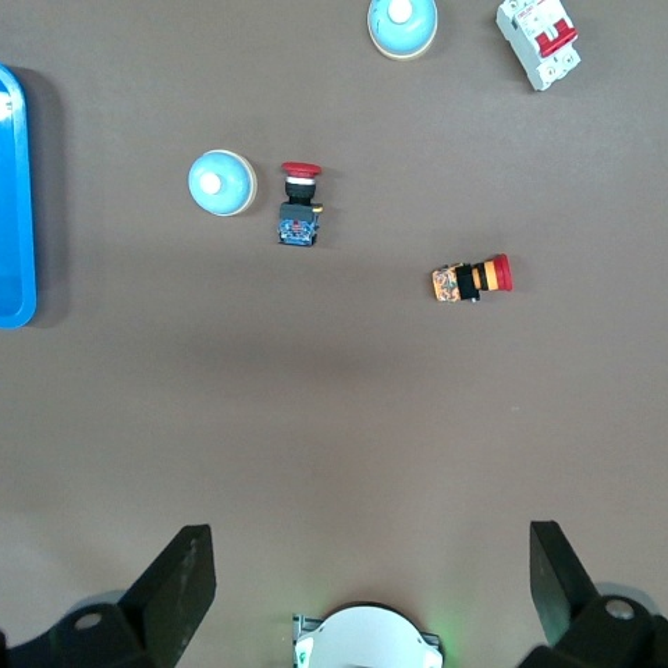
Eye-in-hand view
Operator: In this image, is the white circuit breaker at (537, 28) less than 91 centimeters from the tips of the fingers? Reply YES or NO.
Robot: YES
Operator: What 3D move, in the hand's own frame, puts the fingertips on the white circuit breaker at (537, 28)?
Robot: 12.0 centimeters to the right / 27.7 centimeters up / 30.3 centimeters forward
